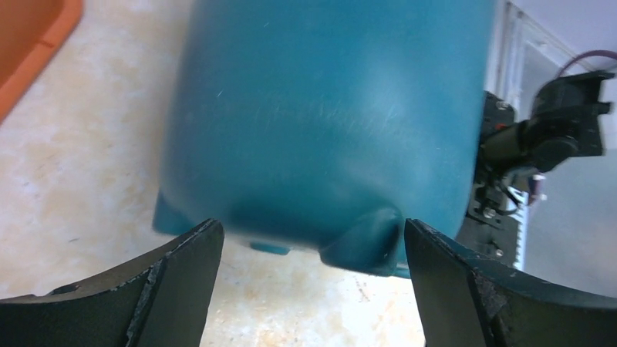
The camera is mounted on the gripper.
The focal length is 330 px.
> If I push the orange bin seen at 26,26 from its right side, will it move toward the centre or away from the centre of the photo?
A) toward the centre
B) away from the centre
B
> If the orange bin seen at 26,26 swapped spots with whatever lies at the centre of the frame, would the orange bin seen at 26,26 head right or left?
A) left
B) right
B
